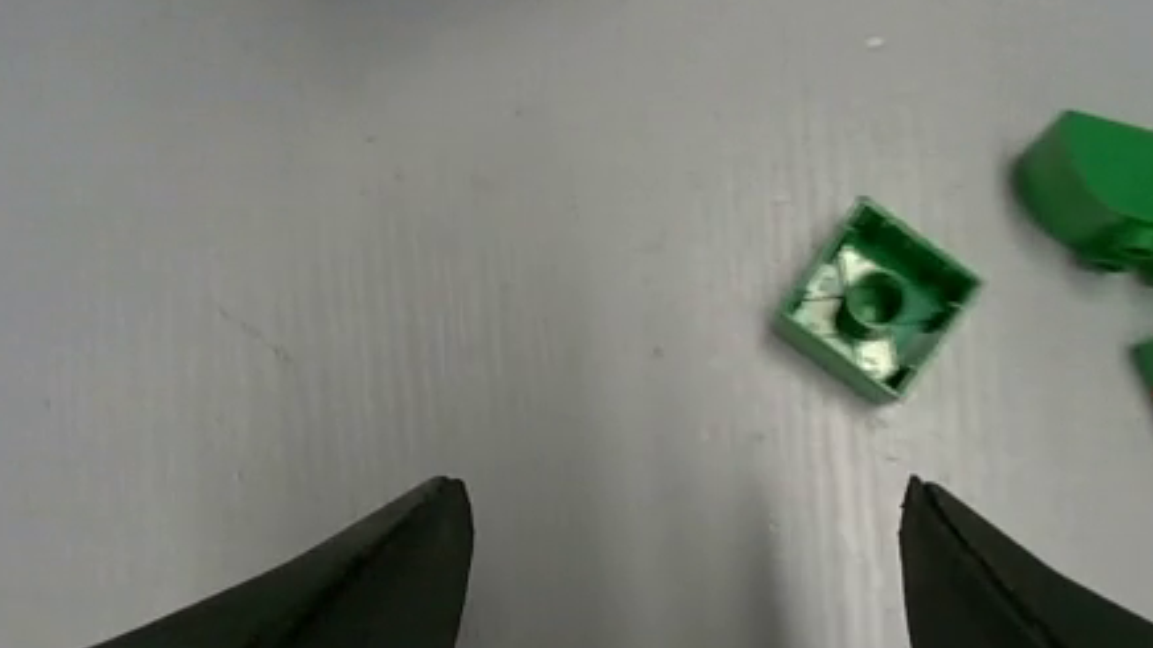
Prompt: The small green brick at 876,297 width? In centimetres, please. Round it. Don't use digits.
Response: three centimetres

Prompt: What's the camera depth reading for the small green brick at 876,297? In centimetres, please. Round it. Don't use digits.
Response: twenty-two centimetres

